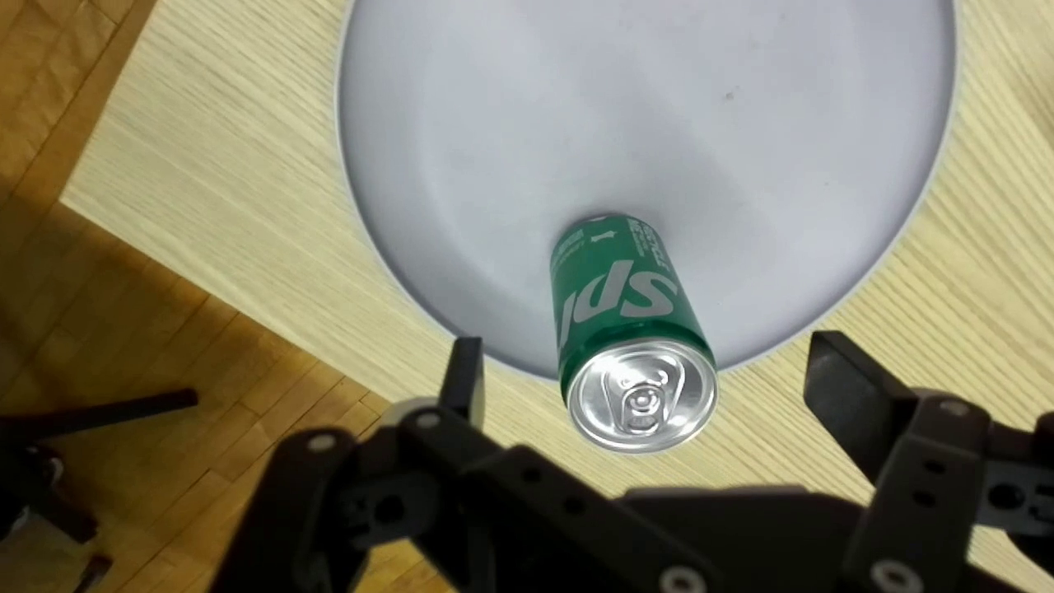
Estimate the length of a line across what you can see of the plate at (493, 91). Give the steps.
Actual span ≈ 26.2 cm
Edges: (350, 189), (924, 189)
Span in pixels = 924 − 350 = 574 px
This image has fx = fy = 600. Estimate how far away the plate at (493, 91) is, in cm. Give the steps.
Depth = focal length × actual span / span in pixels = 600 × 26.2 / 574 = 27.4 cm
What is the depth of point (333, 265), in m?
0.302
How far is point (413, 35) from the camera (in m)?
0.247
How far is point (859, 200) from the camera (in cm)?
28.4
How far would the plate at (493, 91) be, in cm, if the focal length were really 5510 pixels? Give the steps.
Depth = focal length × actual span / span in pixels = 5510 × 26.2 / 574 = 251.5 cm
